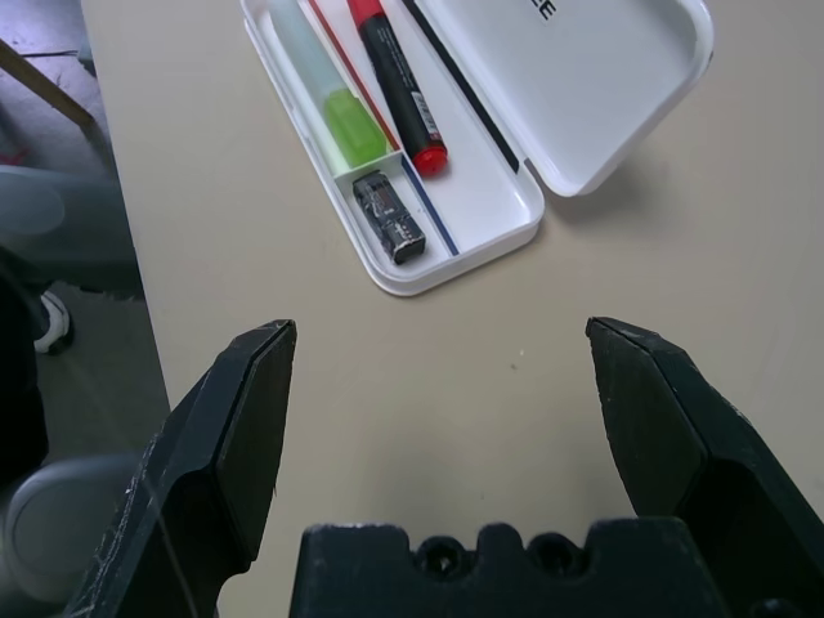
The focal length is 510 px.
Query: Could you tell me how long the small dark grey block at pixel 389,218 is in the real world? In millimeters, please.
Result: 46
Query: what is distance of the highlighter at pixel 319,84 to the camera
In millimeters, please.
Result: 261
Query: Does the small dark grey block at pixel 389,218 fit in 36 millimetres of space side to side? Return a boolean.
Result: true
